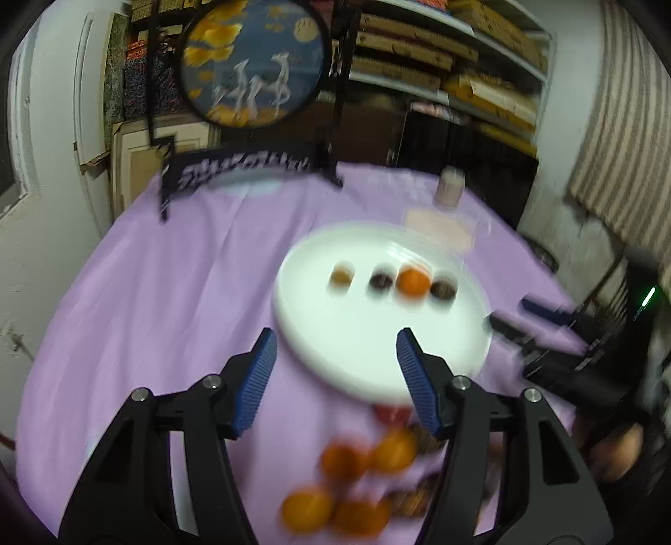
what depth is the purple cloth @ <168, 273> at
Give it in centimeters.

28.8 cm

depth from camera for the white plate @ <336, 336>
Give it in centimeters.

25.6 cm

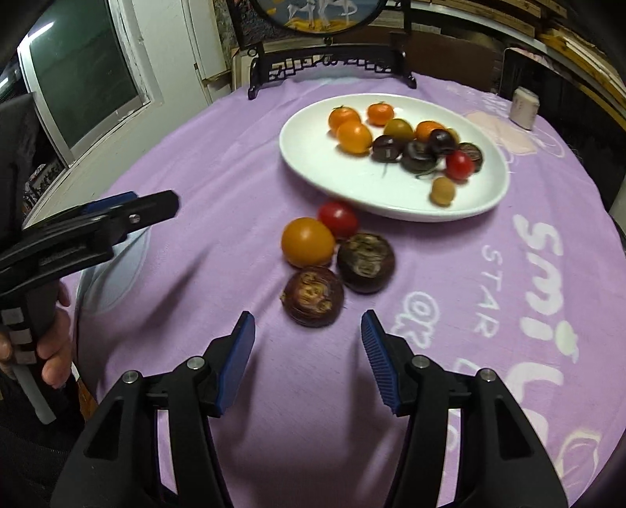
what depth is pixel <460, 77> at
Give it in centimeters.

71.9 cm

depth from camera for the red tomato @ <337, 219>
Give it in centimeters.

17.5 cm

